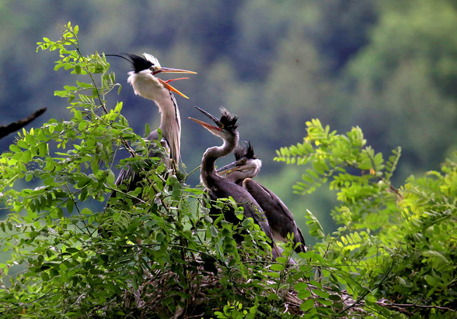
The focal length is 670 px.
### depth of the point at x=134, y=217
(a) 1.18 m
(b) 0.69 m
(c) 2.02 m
a

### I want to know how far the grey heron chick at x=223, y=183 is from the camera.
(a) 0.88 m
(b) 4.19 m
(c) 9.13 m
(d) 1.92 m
d

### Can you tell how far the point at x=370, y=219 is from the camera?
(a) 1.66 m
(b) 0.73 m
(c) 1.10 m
c

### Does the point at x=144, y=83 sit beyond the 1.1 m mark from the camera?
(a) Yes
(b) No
a

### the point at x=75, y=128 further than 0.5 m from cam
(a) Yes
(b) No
a

